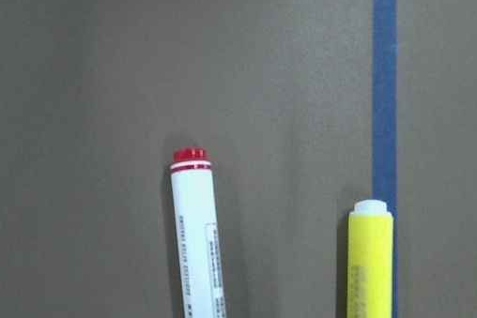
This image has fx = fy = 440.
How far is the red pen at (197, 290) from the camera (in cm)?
16.5
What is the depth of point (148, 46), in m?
0.18
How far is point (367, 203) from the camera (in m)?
0.17
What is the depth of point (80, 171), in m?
0.17
